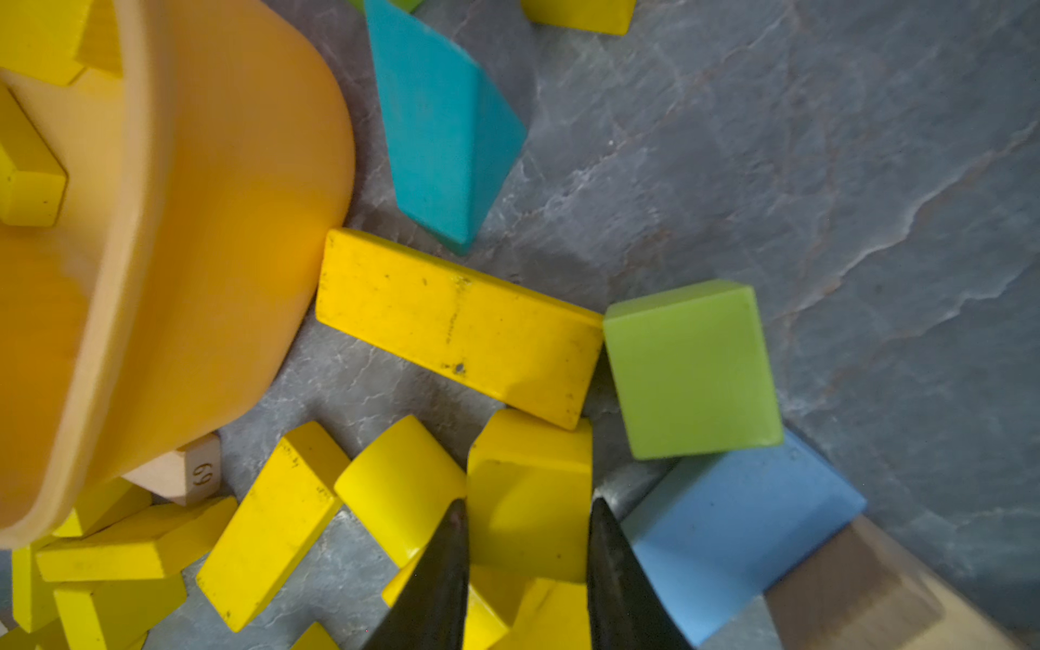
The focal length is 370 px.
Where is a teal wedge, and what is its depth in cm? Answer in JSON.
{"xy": [444, 129], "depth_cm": 8.5}
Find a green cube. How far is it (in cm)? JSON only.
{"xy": [692, 368], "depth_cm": 7.5}
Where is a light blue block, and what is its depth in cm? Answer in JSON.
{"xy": [731, 518], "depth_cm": 9.0}
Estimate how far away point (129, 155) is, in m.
0.062
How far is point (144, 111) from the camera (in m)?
0.060
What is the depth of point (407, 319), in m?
0.110
